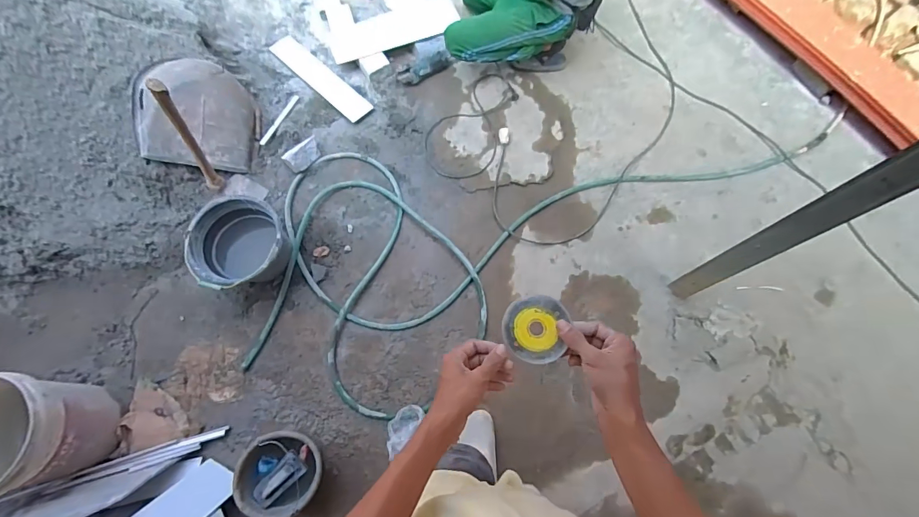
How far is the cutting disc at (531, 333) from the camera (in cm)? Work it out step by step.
Opposite edges: (535, 295), (535, 364)
Real size ≈ 9.5 cm
Size in the image = 364 − 295 = 69 px
Focal length ≈ 410 px
Distance = focal length × real size ÷ size in the image = 410 × 9.5 ÷ 69 = 56.4 cm
